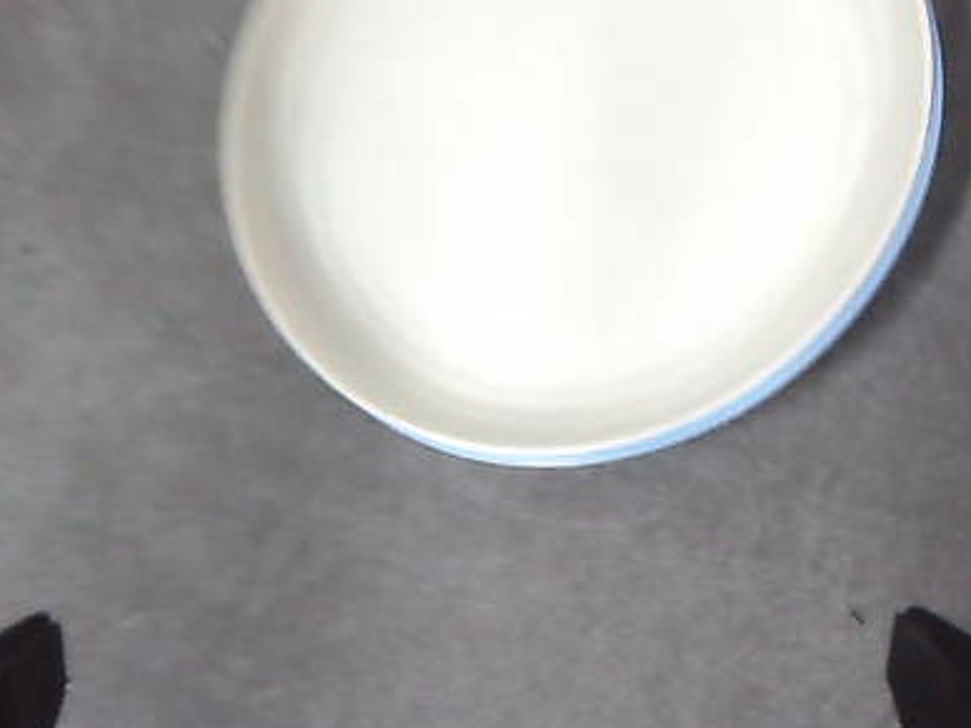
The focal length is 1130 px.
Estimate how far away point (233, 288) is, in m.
0.380
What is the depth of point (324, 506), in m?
0.349
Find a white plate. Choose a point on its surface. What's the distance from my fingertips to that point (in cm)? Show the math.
Where the fingertips would meet: pixel (484, 647), depth ~ 12.3 cm
White plate: pixel (579, 108), depth ~ 34.2 cm
Ahead = object depth - fingertip depth = 34.2 - 12.3 = 21.9 cm
Right of the fingertips ~ 3.0 cm
Down from the fingertips ~ -11.1 cm
Distance = sqrt(ahead**2 + right**2 + down**2) = sqrt(21.9**2 + 3.0**2 + (-11.1)**2) = 24.7 cm
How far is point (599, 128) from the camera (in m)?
0.339
